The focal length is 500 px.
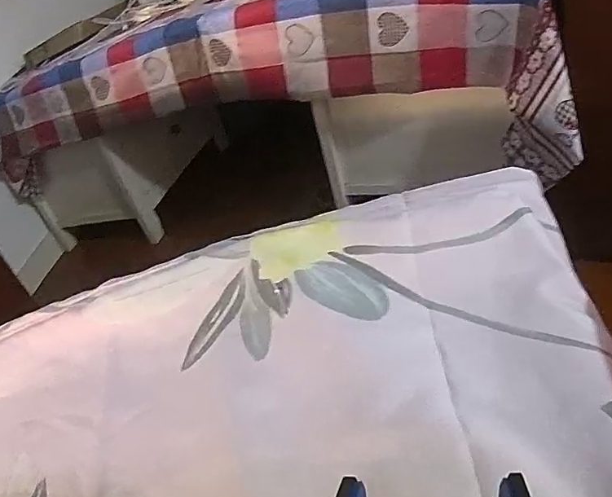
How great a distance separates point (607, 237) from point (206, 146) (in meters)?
1.201

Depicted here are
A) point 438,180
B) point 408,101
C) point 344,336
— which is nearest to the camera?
point 344,336

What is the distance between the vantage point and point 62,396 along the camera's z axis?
0.284 meters

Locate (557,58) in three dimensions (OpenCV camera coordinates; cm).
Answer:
(33.9, -29.8, 63.4)

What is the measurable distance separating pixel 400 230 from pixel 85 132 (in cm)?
100.1

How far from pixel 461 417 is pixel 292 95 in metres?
0.764

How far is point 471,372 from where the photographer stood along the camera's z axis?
0.214 meters

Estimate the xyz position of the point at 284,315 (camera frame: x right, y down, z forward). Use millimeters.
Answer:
(-11, 35, 263)

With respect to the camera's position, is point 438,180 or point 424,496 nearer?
point 424,496

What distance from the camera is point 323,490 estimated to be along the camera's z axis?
0.194m

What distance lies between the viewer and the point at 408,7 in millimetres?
707

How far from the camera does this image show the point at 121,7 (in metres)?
1.230

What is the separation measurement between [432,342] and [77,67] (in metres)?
1.029

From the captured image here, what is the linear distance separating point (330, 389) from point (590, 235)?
2.548ft

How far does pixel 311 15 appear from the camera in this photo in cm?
76.3

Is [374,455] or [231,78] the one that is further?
[231,78]

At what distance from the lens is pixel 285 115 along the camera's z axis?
4.998 feet

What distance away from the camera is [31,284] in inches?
53.48

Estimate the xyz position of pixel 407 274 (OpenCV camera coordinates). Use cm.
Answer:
(5.3, 1.3, 26.3)

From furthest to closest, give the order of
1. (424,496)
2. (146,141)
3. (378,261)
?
(146,141)
(378,261)
(424,496)

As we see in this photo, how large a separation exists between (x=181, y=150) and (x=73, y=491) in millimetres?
1235

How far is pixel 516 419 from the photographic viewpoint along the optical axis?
0.190 meters

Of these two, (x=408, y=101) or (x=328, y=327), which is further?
(x=408, y=101)
